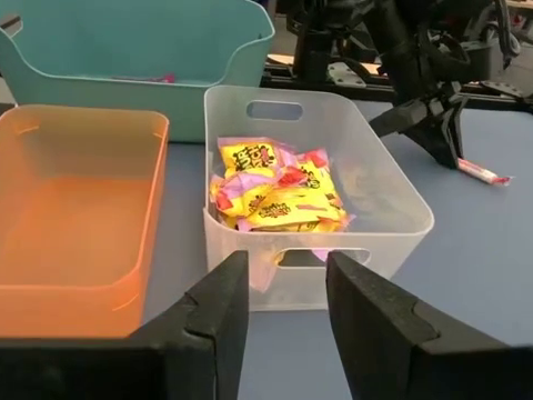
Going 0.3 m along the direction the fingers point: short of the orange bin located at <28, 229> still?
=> No
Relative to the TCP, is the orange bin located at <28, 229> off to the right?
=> No
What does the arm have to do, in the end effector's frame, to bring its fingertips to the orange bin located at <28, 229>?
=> Left by 0.188 m, down by 0.062 m and forward by 0.156 m
